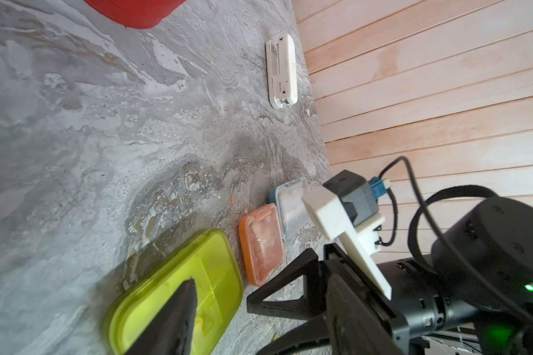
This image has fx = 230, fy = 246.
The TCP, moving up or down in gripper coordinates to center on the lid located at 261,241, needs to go 9.7cm down.
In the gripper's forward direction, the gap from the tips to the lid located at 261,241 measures 11.7cm.
